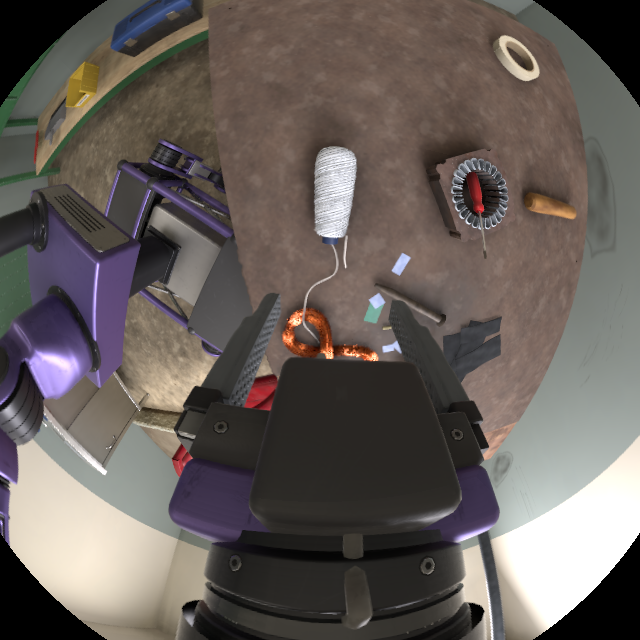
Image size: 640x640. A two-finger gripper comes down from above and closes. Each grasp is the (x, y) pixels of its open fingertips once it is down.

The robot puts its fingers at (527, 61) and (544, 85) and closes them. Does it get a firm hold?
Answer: No

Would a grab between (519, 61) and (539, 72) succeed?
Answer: Yes

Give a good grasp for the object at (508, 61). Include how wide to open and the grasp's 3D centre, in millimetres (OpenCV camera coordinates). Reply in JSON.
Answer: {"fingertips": [[518, 57], [539, 90]], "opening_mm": 72, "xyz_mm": [374, -440, 102]}

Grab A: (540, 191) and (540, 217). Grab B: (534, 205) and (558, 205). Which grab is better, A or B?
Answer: A

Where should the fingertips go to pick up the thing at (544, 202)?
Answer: [[549, 193], [549, 219]]

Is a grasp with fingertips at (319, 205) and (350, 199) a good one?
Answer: No

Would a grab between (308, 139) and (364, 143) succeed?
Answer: No

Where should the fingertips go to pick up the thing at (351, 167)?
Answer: [[306, 195], [361, 198]]

